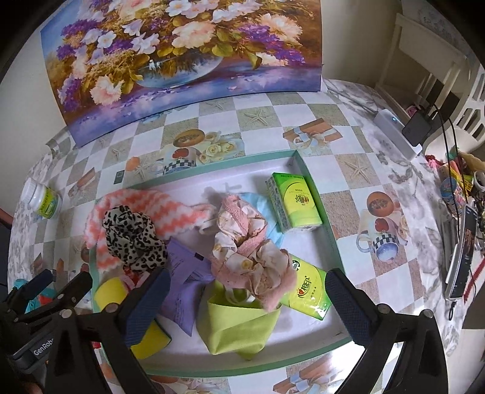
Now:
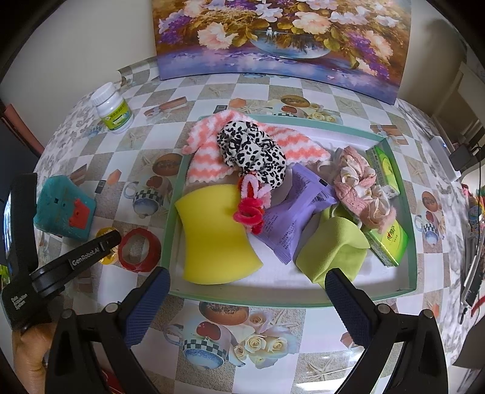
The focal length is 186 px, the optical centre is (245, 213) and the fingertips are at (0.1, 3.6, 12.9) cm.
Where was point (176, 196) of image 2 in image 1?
[95, 287]
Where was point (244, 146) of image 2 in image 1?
[114, 243]
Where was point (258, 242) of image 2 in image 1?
[163, 318]
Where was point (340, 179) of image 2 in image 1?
[213, 252]
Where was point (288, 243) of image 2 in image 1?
[181, 322]
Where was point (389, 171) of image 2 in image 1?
[297, 203]
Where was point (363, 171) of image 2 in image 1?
[247, 226]
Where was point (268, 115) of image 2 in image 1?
[152, 177]
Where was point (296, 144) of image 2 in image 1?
[168, 215]
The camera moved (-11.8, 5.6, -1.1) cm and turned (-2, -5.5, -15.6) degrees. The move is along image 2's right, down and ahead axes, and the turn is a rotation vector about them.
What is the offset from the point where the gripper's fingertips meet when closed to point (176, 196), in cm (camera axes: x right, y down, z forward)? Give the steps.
In image 1: (95, 287)
Lens distortion: too large to triangulate
Depth by eye ≈ 19.8 cm
Right of the camera ≈ -7.7 cm
Down from the camera ≈ -1.9 cm
Offset = (right, down, depth) - fingertips = (-7.7, -1.9, 19.8) - (0.1, 3.6, 12.9) = (-7.8, -5.5, 6.9) cm
Would closing now pinch that exact spot? no
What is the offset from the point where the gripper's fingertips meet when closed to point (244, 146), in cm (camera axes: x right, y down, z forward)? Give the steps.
In image 1: (114, 243)
Lens distortion: too large to triangulate
Depth by eye ≈ 17.4 cm
Right of the camera ≈ -0.1 cm
Down from the camera ≈ -6.6 cm
Offset = (right, down, depth) - fingertips = (-0.1, -6.6, 17.4) - (0.1, 3.6, 12.9) = (-0.2, -10.2, 4.5) cm
Would closing now pinch that exact spot? no
